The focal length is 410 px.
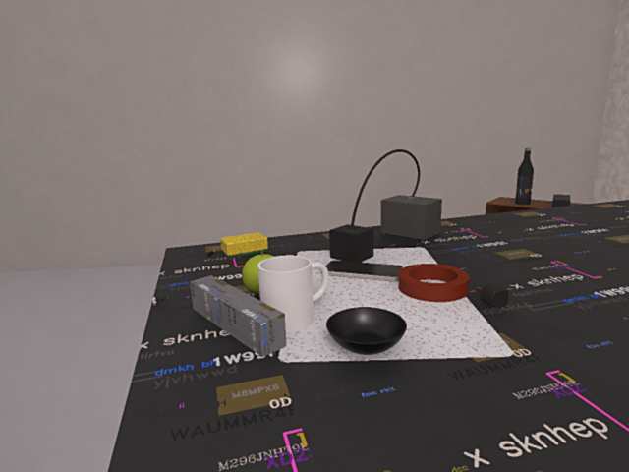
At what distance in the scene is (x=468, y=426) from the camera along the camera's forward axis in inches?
14.37

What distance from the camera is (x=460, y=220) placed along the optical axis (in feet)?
3.665

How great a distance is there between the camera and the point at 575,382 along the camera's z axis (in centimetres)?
42.0

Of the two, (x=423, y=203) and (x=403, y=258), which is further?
(x=423, y=203)

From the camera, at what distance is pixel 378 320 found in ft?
1.746

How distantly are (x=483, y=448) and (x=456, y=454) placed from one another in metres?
0.024

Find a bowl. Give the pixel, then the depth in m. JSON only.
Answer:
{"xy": [366, 329], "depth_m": 0.530}

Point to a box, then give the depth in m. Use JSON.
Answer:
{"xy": [240, 315], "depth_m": 0.507}

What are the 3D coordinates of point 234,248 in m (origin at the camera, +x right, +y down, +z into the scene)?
(-0.168, 0.026, 0.865)

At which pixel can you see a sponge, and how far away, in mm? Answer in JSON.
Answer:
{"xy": [244, 245], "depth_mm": 874}

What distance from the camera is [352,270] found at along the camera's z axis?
73.8 cm

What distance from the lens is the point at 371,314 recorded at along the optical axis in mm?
538

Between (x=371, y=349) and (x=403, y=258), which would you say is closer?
(x=371, y=349)

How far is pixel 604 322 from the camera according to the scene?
540 millimetres

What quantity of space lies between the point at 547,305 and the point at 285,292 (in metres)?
0.381

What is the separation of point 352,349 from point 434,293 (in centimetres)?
20.6

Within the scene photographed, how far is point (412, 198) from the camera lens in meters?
0.977

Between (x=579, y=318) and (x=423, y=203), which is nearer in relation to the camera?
(x=579, y=318)

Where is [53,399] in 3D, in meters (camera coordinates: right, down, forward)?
(-1.227, 0.769, 1.935)

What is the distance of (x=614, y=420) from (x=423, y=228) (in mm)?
597
